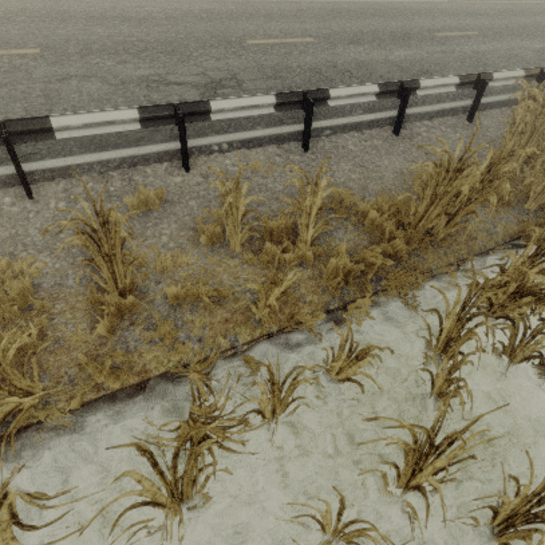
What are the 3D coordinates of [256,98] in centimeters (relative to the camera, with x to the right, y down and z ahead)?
(-20, -264, 665)

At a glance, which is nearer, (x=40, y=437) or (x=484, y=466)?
(x=40, y=437)

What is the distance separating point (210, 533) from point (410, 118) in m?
7.79

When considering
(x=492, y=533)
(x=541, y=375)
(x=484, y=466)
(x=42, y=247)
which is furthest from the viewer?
(x=42, y=247)

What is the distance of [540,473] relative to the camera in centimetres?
440

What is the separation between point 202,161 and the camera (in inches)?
270

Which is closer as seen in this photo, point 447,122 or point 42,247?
point 42,247

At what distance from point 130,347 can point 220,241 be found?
1.76 m

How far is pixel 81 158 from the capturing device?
648 centimetres

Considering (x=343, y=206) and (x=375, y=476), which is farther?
(x=343, y=206)

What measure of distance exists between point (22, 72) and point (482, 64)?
10.3 m

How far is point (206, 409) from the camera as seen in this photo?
369cm

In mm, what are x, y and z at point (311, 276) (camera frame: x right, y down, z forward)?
(512, 53, 5333)

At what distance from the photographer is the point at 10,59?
27.1 ft

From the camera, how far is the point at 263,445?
15.1ft

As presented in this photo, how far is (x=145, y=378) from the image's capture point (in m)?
4.48

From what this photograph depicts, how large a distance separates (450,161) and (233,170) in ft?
11.0

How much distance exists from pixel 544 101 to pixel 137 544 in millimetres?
8207

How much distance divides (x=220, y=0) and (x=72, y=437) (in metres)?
12.3

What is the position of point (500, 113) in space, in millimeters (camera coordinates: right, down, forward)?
(5166, -3609, 9106)

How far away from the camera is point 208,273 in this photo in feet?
17.2

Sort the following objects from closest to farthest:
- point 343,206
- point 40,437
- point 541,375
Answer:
point 40,437 < point 541,375 < point 343,206

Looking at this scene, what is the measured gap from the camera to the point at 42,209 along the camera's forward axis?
19.4ft
